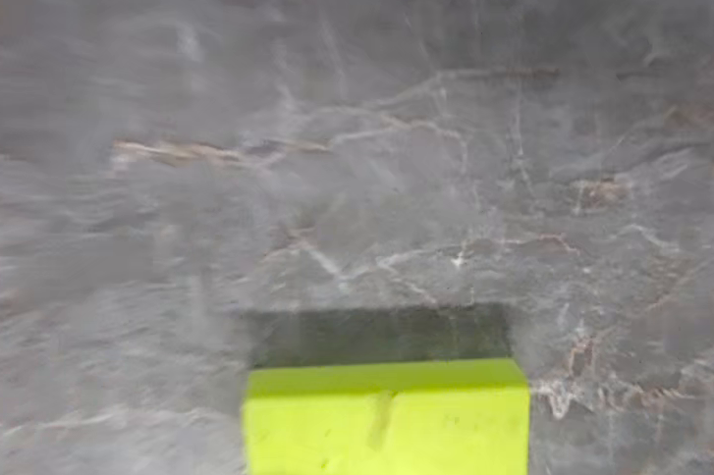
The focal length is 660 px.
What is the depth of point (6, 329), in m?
0.143
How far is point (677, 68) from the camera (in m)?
0.133
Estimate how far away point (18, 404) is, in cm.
14.8
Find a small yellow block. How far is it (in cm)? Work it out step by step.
Pixel: (371, 444)
Endpoints: (246, 450), (528, 435)
Size in pixels = sqrt((528 - 246)**2 + (450 - 435)**2) = 282 px
Physical size ~ 5.9 cm
Depth = focal length * physical size / size in pixels = 660 * 5.9 / 282 = 13.8 cm
